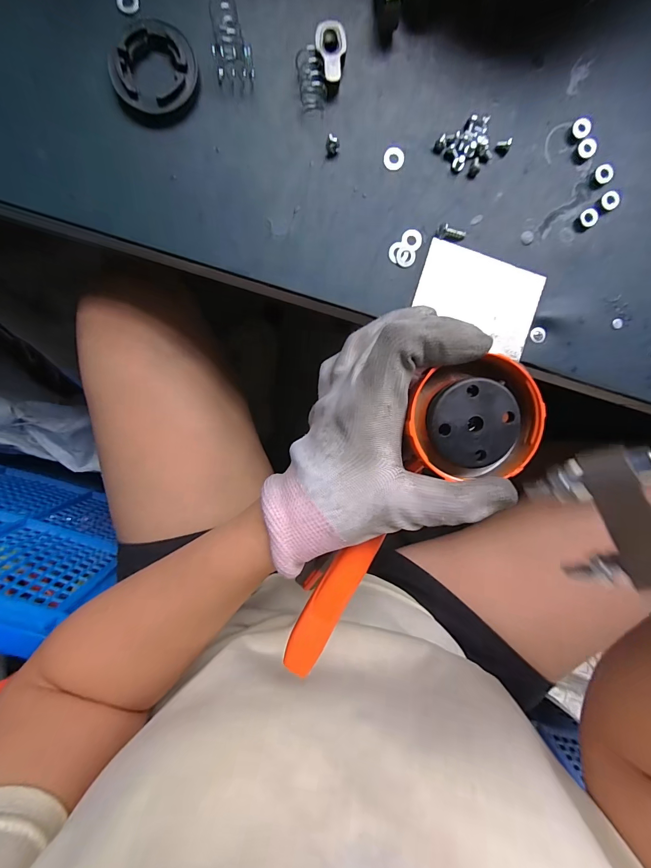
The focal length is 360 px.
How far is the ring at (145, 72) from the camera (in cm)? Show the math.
Opposite edges: (153, 19), (153, 127)
Actual span ≈ 6.0 cm
Apparent span = 127 - 19 = 108 px
Distance = focal length * actual span / apparent span = 360 * 6.0 / 108 = 20.0 cm
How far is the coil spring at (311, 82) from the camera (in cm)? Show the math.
Opposite edges: (306, 45), (315, 110)
Actual span ≈ 3.7 cm
Apparent span = sqrt((315 - 306)^2 + (110 - 45)^2) = 66 px
Distance = focal length * actual span / apparent span = 360 * 3.7 / 66 = 20.2 cm
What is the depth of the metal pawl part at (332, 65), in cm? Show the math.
Opposite edges: (330, 20), (330, 100)
Actual span ≈ 4.5 cm
Apparent span = 100 - 20 = 80 px
Distance = focal length * actual span / apparent span = 360 * 4.5 / 80 = 20.2 cm
